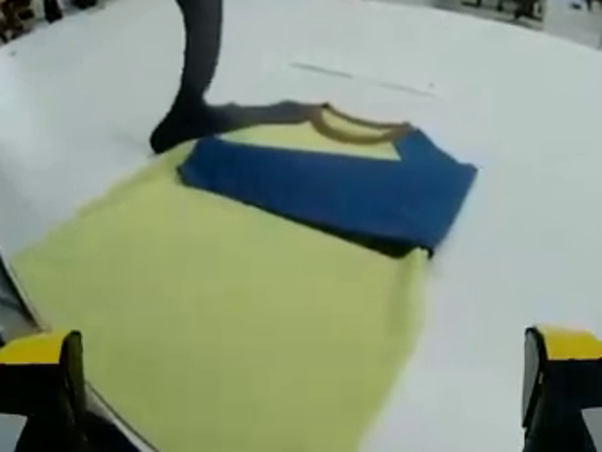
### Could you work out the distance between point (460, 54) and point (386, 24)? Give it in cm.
25.8 centimeters

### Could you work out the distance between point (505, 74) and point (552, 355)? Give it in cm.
67.3 centimeters

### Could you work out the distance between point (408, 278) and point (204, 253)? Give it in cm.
17.9 centimeters

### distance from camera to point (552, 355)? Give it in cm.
8.4 centimeters

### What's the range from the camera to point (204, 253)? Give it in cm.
34.0 centimeters

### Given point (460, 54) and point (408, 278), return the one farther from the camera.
point (460, 54)

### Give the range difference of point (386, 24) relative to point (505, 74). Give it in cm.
24.9 centimeters

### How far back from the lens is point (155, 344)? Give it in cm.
27.1 centimeters

